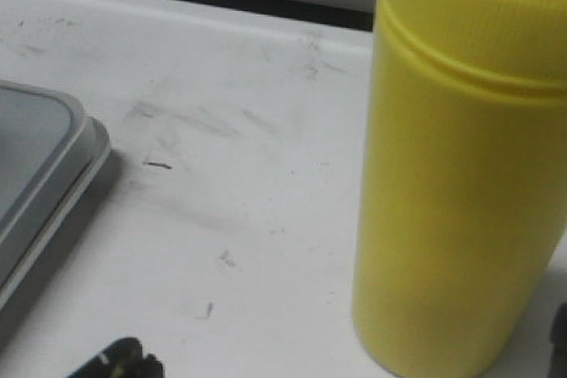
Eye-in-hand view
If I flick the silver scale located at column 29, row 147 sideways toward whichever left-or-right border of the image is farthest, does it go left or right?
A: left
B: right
B
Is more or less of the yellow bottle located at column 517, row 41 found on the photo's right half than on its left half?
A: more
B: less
A
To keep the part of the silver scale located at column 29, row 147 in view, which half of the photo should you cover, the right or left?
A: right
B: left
A
